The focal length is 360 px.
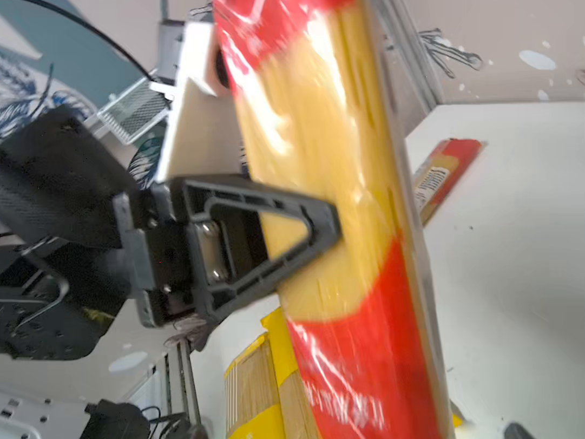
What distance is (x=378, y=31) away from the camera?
12.9 cm

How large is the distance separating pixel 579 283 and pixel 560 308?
32 millimetres

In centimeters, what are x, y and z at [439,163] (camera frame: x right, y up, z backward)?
(23.8, 8.5, -56.1)

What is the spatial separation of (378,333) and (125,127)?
0.592 meters

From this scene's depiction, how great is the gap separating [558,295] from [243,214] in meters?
0.320

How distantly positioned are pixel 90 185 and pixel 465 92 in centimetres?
72.5

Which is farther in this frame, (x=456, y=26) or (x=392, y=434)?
(x=456, y=26)

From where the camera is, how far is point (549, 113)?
20.12 inches

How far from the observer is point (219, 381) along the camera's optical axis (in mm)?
594

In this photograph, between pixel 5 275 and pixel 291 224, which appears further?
pixel 5 275

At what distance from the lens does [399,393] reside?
135mm

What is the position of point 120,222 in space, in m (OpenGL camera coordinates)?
(-0.079, -0.002, -0.190)

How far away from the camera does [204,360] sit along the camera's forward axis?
66.9 centimetres

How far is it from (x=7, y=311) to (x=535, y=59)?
0.715 metres

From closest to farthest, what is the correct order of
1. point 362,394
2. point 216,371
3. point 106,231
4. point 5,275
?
point 362,394
point 106,231
point 5,275
point 216,371

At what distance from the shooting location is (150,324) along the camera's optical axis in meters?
0.187

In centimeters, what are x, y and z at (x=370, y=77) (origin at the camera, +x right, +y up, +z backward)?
(2.8, 4.7, -12.7)

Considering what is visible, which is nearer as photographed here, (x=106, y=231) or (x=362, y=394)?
(x=362, y=394)

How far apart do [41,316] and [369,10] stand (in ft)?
0.878

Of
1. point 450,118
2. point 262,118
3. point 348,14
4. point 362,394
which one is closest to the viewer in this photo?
point 348,14

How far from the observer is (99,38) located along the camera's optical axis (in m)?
0.637

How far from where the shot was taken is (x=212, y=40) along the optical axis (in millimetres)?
191

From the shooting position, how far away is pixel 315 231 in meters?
0.157
